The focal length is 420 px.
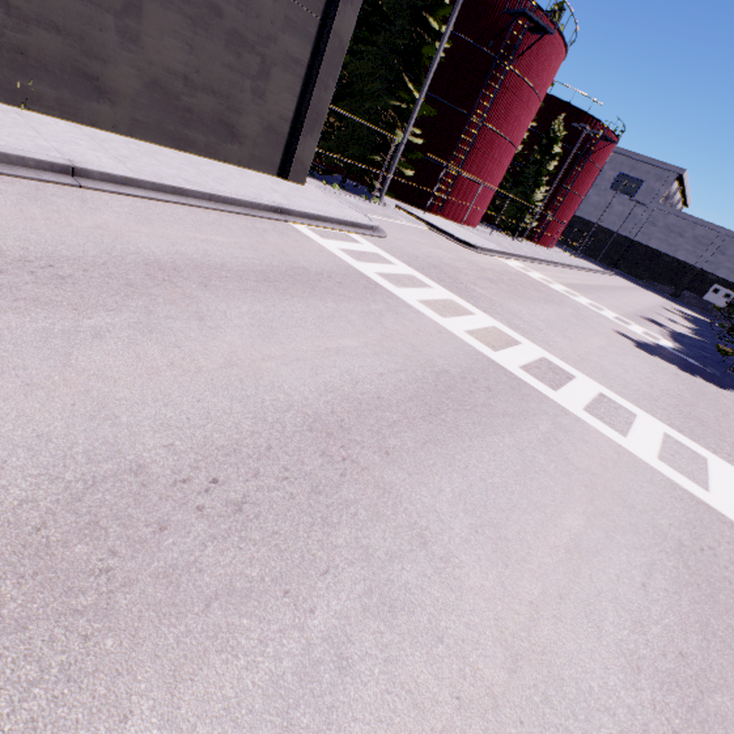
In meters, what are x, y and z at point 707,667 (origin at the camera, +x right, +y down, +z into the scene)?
(2.97, 2.63, 3.77)

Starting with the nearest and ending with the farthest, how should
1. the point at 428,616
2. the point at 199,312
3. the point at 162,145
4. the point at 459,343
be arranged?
1. the point at 428,616
2. the point at 199,312
3. the point at 459,343
4. the point at 162,145

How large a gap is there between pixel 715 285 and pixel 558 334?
7124cm

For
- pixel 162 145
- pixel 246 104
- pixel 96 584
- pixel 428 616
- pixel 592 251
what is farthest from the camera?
pixel 592 251

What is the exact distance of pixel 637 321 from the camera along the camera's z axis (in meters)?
23.7

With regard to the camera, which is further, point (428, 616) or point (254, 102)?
point (254, 102)

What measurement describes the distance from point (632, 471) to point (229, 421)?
612 centimetres

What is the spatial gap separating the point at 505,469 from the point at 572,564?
126 centimetres

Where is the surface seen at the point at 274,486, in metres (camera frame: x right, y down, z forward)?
(-0.79, 1.00, 3.51)

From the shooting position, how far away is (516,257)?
26.8 m

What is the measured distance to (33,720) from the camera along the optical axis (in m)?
1.83

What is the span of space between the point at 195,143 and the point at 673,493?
14.6 m

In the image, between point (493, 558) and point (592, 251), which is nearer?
point (493, 558)

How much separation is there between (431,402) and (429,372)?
37.2 inches

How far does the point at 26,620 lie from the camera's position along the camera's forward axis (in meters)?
2.11

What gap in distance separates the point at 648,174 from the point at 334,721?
81920 mm

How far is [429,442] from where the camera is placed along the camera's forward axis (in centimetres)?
501

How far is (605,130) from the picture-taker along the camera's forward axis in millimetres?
39352

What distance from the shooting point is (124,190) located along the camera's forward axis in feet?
26.6

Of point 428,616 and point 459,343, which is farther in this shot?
point 459,343

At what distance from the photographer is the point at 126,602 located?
2359 mm

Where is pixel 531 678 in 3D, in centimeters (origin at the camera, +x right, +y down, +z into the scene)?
(116, 220, 300)

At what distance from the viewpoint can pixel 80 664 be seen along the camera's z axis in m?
2.06
